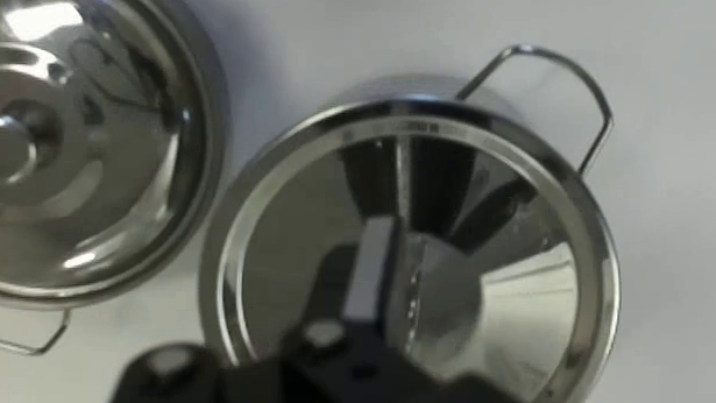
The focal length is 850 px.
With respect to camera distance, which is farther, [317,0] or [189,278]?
[189,278]

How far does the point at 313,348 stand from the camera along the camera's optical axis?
0.114m

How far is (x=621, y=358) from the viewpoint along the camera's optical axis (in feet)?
0.897

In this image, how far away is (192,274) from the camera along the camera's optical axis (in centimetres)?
28.5

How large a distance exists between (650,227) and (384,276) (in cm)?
15.3

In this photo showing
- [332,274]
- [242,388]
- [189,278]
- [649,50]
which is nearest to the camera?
[242,388]

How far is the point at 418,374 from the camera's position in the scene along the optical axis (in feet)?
0.358

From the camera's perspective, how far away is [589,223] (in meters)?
0.200

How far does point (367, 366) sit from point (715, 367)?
0.652 feet

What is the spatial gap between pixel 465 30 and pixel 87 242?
120mm

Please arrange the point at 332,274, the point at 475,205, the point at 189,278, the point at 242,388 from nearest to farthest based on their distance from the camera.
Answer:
the point at 242,388 < the point at 332,274 < the point at 475,205 < the point at 189,278

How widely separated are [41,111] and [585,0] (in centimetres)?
14.9

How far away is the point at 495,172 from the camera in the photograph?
0.202 metres

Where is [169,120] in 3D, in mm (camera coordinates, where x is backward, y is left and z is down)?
(-232, 49, -21)

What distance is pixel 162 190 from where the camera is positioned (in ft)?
0.776

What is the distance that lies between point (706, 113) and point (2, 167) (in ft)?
0.636

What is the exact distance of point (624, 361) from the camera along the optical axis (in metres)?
0.274

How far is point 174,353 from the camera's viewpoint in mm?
111

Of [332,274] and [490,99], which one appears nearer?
[332,274]

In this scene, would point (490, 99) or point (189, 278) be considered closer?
point (490, 99)

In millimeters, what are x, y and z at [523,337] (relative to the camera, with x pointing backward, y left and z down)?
(-213, -42, 34)

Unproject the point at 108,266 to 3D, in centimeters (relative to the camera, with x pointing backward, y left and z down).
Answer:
(-24.2, 6.6, 1.7)
